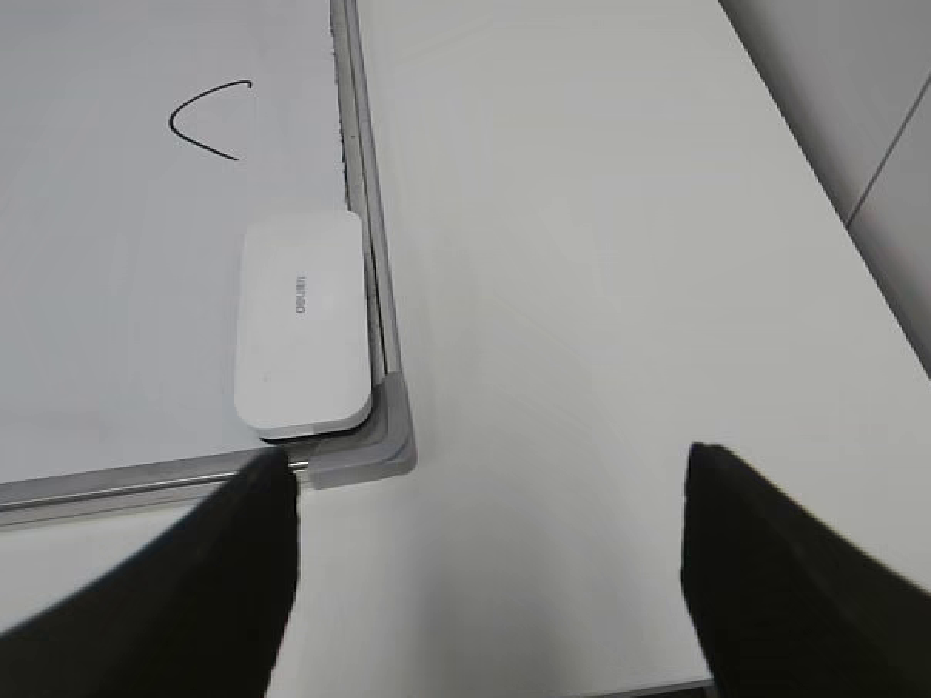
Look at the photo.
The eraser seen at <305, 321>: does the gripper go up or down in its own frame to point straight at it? down
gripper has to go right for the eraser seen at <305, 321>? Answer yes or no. No
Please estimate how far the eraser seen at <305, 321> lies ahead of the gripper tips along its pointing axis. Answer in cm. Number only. 23.6
